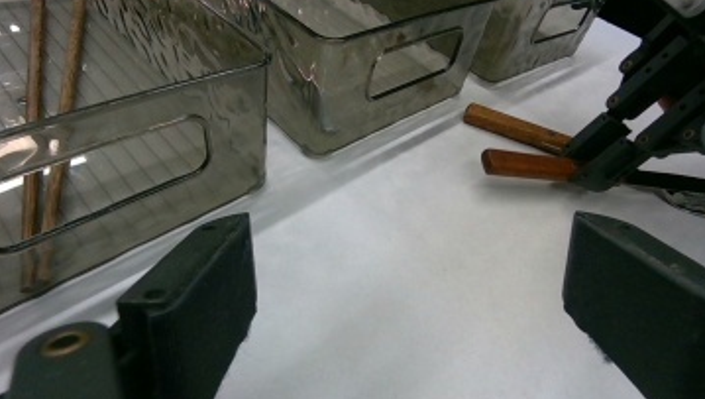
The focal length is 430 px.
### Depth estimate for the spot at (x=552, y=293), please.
Roughly 21.3 centimeters.

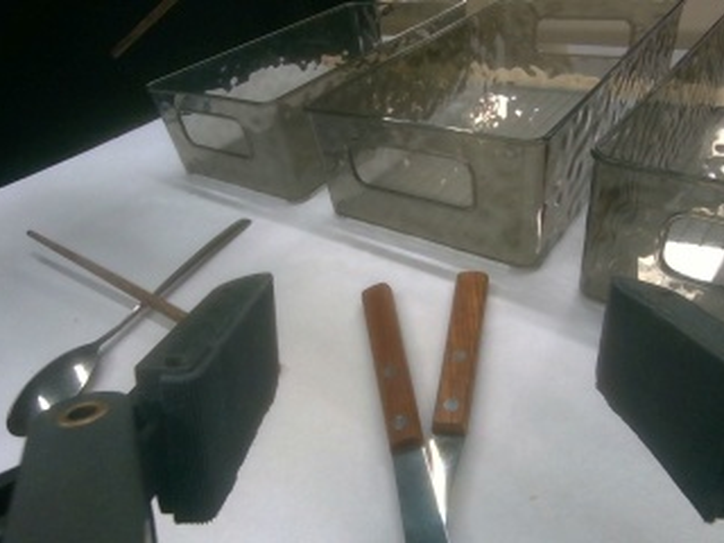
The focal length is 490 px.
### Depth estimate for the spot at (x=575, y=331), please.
Roughly 22.6 centimeters.

